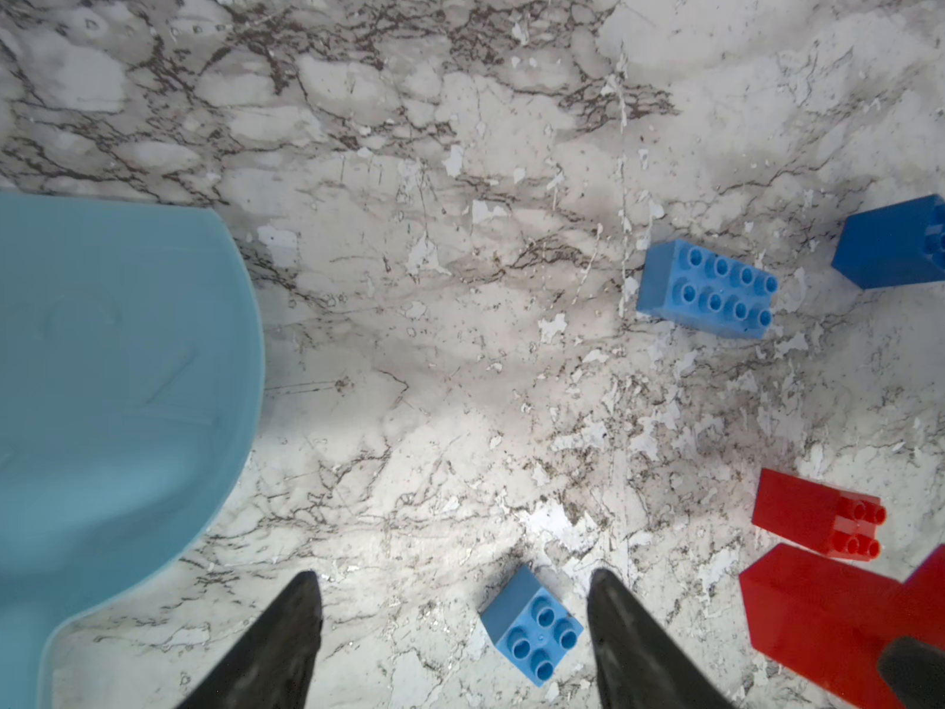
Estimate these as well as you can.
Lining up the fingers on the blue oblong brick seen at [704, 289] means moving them 12.5 cm right and 3.1 cm up.
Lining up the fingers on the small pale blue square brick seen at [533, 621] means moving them 3.9 cm right and 8.8 cm down.
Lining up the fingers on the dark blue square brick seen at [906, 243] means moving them 23.9 cm right and 4.7 cm up.
